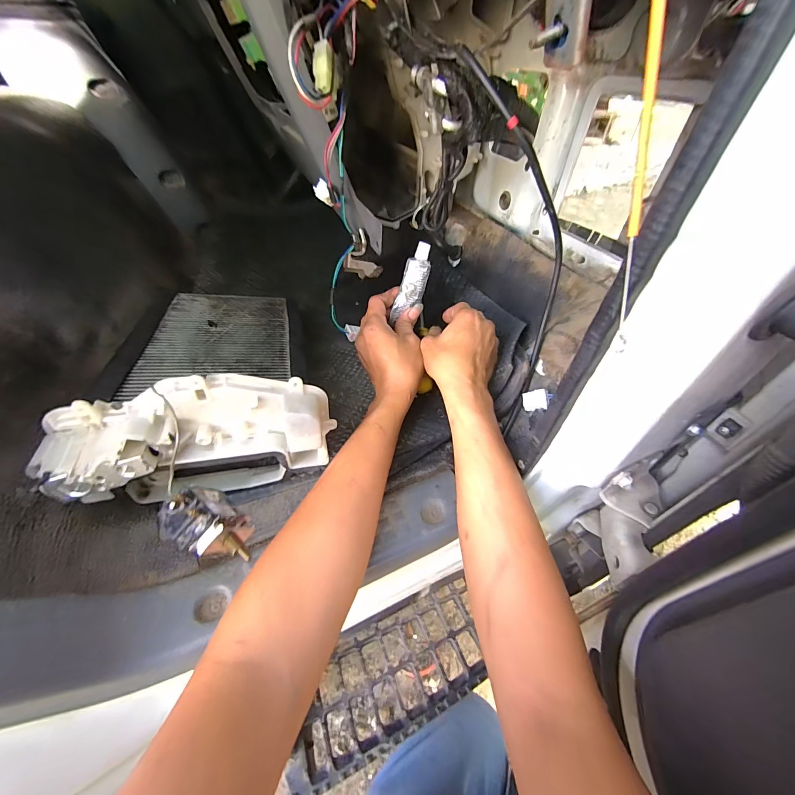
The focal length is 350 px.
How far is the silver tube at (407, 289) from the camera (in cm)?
43.5
